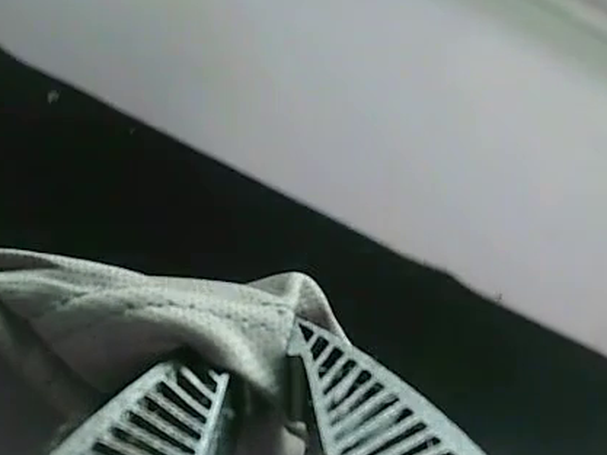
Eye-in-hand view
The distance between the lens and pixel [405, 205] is 53.4 cm.
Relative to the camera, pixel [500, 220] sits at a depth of 52.7 cm.
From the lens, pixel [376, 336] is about 50.1 cm away.
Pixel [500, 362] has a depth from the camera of 52.3 cm.
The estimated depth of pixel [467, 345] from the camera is 52.4 cm.
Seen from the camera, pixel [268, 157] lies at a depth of 52.9 cm.
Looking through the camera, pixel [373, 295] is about 52.5 cm away.
